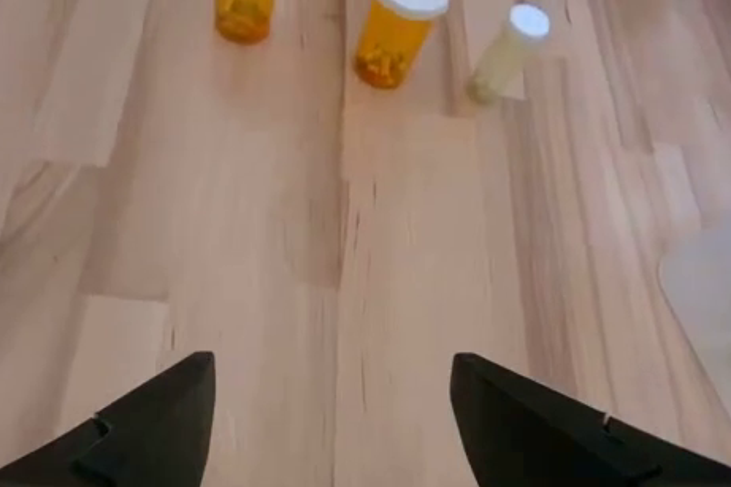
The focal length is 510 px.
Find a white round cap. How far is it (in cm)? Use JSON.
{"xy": [528, 19], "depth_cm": 31.0}
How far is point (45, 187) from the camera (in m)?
0.287
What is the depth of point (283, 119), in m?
0.330
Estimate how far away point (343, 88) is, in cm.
34.9
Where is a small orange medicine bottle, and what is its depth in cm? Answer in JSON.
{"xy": [381, 53], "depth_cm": 33.3}
